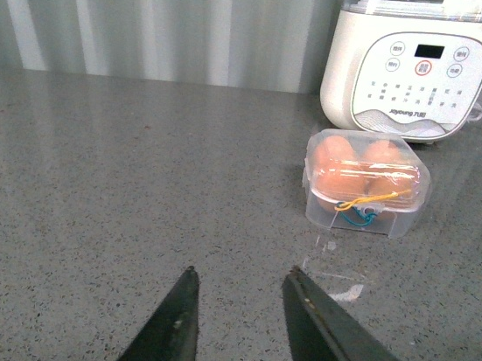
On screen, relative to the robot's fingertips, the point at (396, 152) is higher.
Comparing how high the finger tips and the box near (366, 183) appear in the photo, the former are lower.
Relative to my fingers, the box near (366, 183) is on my right.
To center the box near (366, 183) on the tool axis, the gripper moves 5.2 in right and 2.7 in down.
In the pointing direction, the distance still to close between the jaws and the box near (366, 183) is 7.8 in.
